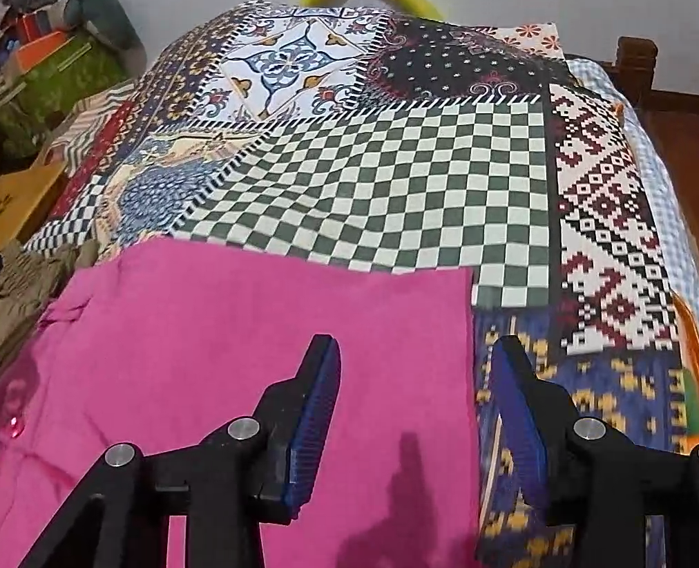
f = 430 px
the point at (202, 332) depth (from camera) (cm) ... 24.3
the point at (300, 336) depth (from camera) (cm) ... 24.8
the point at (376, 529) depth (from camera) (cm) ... 16.9
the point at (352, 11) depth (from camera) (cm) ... 50.0
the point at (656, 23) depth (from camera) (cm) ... 88.7
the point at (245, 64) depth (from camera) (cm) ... 46.8
